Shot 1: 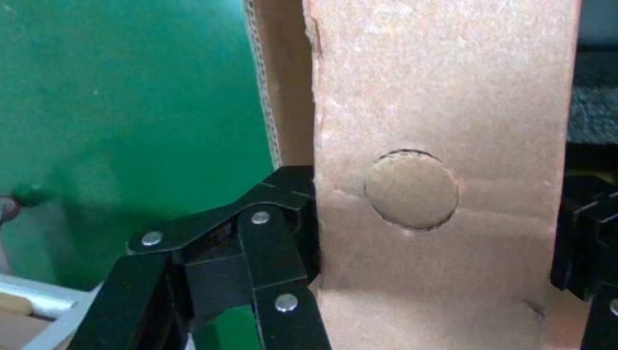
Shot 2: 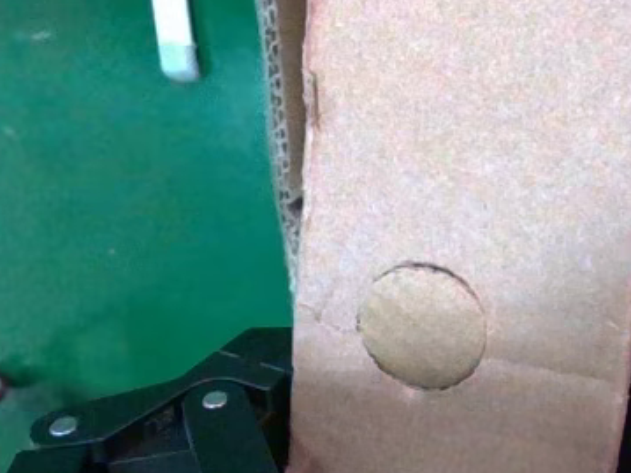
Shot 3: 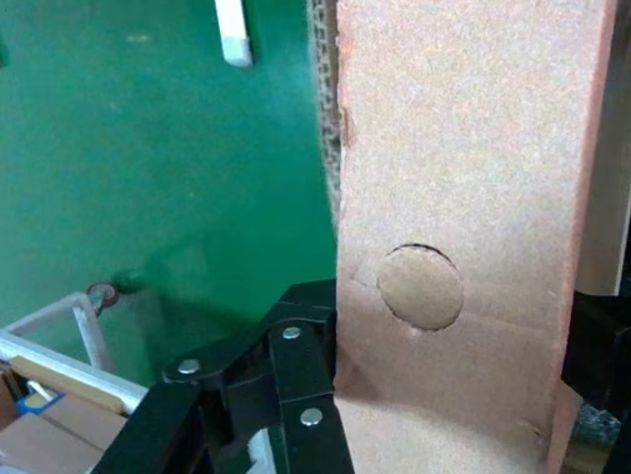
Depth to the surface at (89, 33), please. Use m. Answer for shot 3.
1.50 m
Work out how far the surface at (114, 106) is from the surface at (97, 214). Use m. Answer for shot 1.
0.43 m
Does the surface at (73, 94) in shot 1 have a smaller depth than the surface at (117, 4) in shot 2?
no
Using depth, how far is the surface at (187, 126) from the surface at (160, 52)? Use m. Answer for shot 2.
0.13 m
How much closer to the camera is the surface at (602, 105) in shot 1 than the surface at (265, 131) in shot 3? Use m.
0.97 m
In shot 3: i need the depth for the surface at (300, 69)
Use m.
1.17 m
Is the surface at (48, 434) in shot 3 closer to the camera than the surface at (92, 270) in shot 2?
yes
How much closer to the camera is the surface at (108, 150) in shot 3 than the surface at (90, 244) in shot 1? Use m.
0.26 m
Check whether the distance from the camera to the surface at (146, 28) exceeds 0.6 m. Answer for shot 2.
yes
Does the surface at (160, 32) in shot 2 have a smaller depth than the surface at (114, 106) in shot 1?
yes
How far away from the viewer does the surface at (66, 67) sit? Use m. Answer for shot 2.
1.46 m
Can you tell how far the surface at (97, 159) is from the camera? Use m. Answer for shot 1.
1.70 m
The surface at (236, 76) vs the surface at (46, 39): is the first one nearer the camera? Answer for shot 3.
yes
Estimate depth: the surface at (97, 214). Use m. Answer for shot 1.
1.84 m
